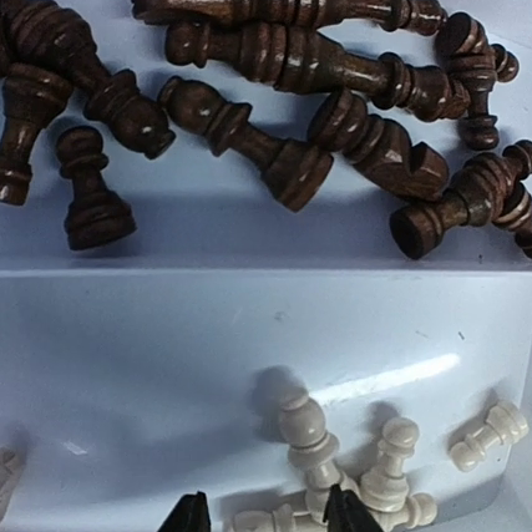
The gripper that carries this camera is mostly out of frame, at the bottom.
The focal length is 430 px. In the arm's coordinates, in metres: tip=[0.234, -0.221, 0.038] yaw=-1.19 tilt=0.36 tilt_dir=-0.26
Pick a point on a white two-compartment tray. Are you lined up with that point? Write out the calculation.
White two-compartment tray: at (132, 376)
Spot straight below the gripper: (249, 462)
Offset right in the picture ≈ -0.031 m
Offset up in the picture ≈ 0.028 m
Picture right, in the arm's axes = (cos(yaw), sin(yaw)) = (cos(-1.19), sin(-1.19)) = (0.372, -0.928)
Picture up, in the arm's axes = (-sin(yaw), cos(yaw)) = (0.928, 0.372)
Move = offset right × picture right + offset up × picture up = -0.031 × (0.372, -0.928) + 0.028 × (0.928, 0.372) = (0.014, 0.039) m
New position = tip + move = (0.234, -0.221) + (0.014, 0.039) = (0.248, -0.182) m
Distance to move = √(0.014² + 0.039²) = 0.041 m
Lined up (within 0.02 m)? 0.041 ≥ 0.02, so no
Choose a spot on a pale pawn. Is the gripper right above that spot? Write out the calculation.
Pale pawn: at (506, 426)
Spot straight below the gripper: (249, 462)
Offset right in the picture ≈ 0.088 m
Offset up in the picture ≈ -0.002 m
Picture right, in the arm's axes = (cos(yaw), sin(yaw)) = (cos(-1.19), sin(-1.19)) = (0.372, -0.928)
Picture up, in the arm's axes = (-sin(yaw), cos(yaw)) = (0.928, 0.372)
Move = offset right × picture right + offset up × picture up = 0.088 × (0.372, -0.928) + (-0.002) × (0.928, 0.372) = (0.031, -0.082) m
New position = tip + move = (0.234, -0.221) + (0.031, -0.082) = (0.265, -0.303) m
Distance to move = √(0.031² + (-0.082)²) = 0.088 m
Lined up (within 0.02 m)? 0.088 ≥ 0.02, so no
